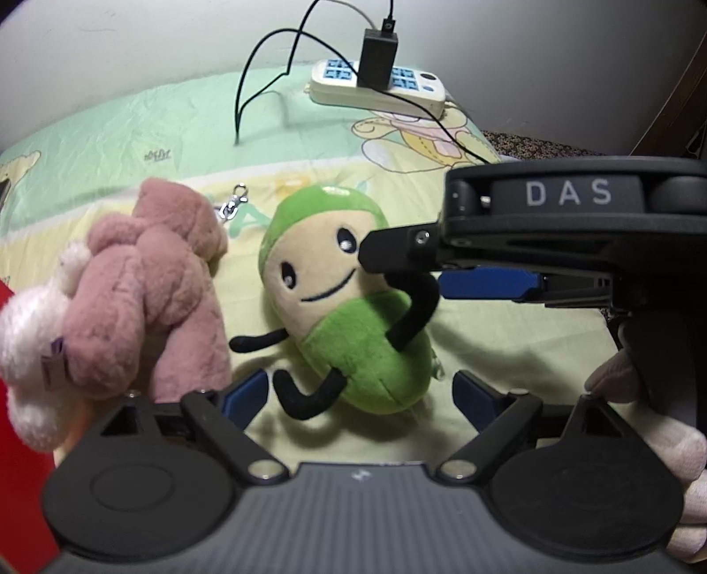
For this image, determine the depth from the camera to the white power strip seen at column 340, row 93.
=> Approx. 33.1 centimetres.
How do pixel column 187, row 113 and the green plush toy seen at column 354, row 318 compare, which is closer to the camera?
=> The green plush toy seen at column 354, row 318.
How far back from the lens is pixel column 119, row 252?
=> Approx. 12.1 centimetres.
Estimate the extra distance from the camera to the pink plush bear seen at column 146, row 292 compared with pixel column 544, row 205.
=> Approx. 6.5 centimetres.
